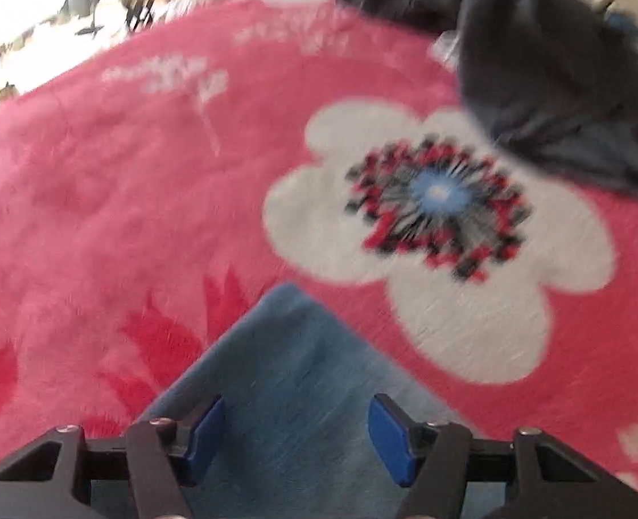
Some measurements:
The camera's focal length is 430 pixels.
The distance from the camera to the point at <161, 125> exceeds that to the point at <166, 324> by 12.3 cm.
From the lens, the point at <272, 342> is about 18.7 cm away.
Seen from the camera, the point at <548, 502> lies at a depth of 5.9 cm.
